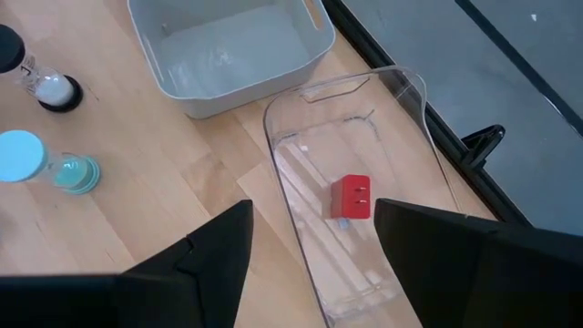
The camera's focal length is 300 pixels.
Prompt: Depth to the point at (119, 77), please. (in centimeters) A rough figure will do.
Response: Approximately 37 centimeters.

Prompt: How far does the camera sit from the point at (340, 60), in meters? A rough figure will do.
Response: Approximately 0.41 meters.

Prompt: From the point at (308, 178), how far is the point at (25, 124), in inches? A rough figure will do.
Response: Approximately 13 inches.

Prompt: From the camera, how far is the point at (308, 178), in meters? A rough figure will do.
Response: Approximately 0.37 meters.

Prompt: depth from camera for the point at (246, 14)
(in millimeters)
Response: Approximately 402 millimeters.

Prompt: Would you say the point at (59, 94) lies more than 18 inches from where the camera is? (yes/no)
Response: No.

